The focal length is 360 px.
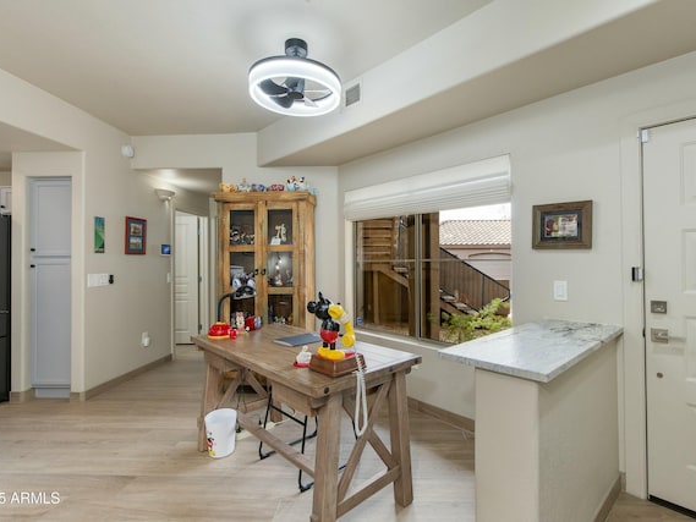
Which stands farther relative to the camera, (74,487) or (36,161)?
(36,161)

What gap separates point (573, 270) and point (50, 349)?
180 inches

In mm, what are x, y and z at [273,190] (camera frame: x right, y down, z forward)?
(-748, -718, 3660)

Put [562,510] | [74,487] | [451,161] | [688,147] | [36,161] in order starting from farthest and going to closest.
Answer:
[36,161]
[451,161]
[74,487]
[688,147]
[562,510]

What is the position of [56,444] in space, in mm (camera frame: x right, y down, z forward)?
(-2090, 1322, 2672)

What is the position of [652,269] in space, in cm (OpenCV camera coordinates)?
(164, 5, 186)

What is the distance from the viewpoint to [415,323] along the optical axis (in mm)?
3235

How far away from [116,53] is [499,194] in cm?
280

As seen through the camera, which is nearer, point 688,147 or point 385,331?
point 688,147

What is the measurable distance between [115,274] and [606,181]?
4422 mm

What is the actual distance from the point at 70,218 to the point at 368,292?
302 centimetres

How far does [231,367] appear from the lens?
2.41 metres

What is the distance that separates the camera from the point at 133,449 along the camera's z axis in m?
2.56

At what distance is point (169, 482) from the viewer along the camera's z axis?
2.16 metres

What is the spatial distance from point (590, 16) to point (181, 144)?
387 cm

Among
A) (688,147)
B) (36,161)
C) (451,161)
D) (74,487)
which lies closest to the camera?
(688,147)

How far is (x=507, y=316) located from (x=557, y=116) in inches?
56.5

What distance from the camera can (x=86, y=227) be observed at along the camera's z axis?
3.53 metres

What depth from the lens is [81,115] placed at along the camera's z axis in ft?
11.4

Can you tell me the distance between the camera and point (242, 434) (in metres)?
2.73

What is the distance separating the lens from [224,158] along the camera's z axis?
400 cm

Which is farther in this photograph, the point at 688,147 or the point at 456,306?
the point at 456,306

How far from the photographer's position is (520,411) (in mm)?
1292
